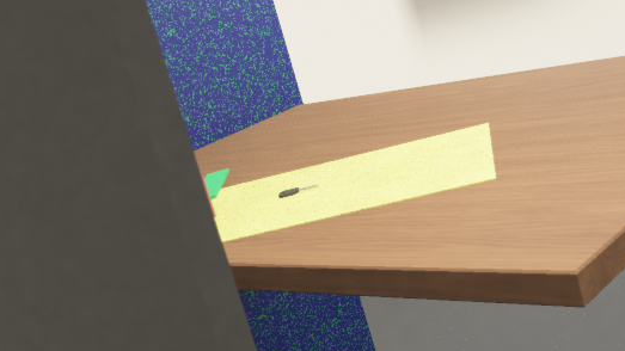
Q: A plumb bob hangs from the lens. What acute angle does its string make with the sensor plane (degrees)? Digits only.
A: 12
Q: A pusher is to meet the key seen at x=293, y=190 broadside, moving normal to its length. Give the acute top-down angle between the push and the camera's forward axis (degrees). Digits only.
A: 6
